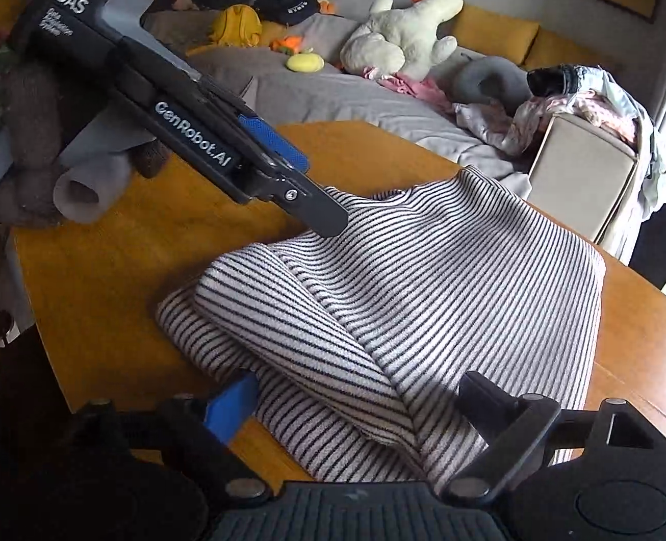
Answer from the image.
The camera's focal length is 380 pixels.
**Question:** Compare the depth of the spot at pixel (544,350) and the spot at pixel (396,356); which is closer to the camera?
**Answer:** The spot at pixel (396,356).

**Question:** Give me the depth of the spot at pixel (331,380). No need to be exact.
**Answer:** 140mm.

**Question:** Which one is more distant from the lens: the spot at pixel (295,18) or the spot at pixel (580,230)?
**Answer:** The spot at pixel (295,18).

